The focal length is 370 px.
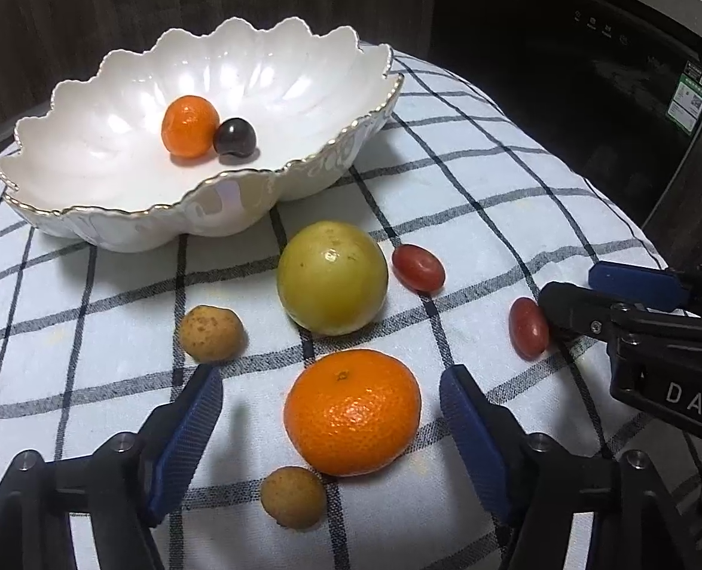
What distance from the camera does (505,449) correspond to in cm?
7.3

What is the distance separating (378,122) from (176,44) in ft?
0.802

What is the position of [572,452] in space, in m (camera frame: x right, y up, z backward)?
(0.097, -0.073, -0.127)

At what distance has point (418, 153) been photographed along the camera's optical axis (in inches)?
9.92

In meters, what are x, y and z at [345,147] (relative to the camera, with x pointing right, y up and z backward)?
(-0.002, 0.062, -0.159)

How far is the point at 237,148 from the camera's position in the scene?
22.0cm

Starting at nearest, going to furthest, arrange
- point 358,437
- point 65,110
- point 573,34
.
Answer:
point 358,437 < point 65,110 < point 573,34

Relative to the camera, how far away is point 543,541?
0.046m

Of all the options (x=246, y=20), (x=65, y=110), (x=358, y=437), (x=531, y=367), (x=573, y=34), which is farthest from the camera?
(x=246, y=20)

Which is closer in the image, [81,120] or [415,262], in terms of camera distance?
[415,262]

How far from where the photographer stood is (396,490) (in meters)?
0.122

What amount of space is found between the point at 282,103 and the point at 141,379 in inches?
9.73

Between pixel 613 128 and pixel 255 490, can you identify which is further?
pixel 613 128

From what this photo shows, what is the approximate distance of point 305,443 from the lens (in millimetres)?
107

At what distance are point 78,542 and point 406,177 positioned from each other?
0.273 meters

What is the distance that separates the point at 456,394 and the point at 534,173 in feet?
0.667

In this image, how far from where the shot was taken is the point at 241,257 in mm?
190

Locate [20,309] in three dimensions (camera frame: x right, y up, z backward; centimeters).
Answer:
(-20.1, -1.7, -15.6)

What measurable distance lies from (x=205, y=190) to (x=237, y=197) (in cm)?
1.5

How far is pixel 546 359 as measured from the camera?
15.5cm

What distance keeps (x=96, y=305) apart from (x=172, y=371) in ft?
0.223

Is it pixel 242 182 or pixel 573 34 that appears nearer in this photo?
pixel 242 182

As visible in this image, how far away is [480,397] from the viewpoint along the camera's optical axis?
0.095 m
